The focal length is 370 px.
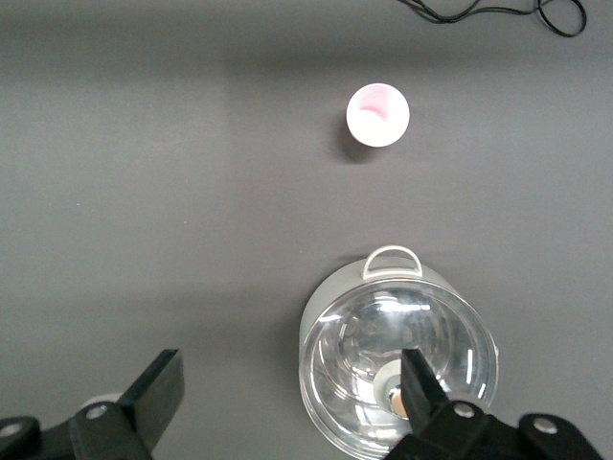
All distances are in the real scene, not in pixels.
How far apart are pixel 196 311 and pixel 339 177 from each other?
30.2 cm

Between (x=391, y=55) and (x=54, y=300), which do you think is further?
(x=54, y=300)

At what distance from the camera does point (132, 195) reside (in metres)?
0.554

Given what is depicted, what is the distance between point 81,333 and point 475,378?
1.926ft

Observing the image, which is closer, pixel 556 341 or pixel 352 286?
pixel 352 286

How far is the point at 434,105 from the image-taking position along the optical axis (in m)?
0.535

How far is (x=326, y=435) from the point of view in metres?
0.447

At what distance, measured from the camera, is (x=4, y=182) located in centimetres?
55.4

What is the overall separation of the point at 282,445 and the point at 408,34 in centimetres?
66.5

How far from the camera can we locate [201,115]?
1.767ft

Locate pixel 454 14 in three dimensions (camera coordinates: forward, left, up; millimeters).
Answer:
(520, -206, 307)

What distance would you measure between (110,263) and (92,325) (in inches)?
4.22

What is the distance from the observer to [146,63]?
1.740ft

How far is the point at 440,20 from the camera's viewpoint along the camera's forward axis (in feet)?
1.706

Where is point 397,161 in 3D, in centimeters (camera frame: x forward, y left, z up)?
(54.6, -12.9, 10.3)

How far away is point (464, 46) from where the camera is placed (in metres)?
0.525

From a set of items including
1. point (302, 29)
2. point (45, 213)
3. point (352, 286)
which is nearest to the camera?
point (352, 286)

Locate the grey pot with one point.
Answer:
[394,360]
